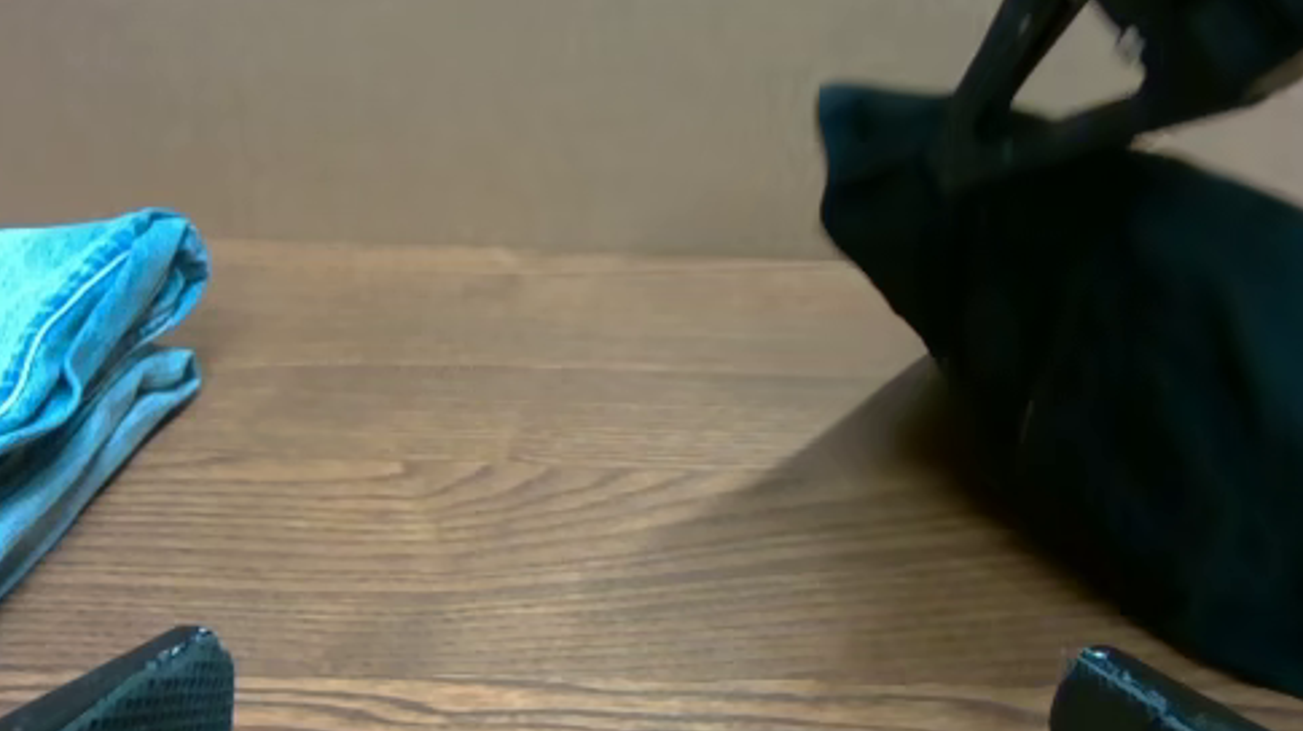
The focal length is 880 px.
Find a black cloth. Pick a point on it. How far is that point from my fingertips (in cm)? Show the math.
Where the fingertips would meet: pixel (644, 680), depth ~ 9.5 cm
Black cloth: pixel (1212, 369), depth ~ 28.9 cm
Ahead = object depth - fingertip depth = 28.9 - 9.5 = 19.4 cm
Right of the fingertips ~ 18.8 cm
Down from the fingertips ~ -3.4 cm
Straight-line distance = sqrt(ahead**2 + right**2 + down**2) = sqrt(19.4**2 + 18.8**2 + (-3.4)**2) = 27.2 cm
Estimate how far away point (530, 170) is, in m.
0.593
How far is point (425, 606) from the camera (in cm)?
32.3
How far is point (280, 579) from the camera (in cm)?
32.9
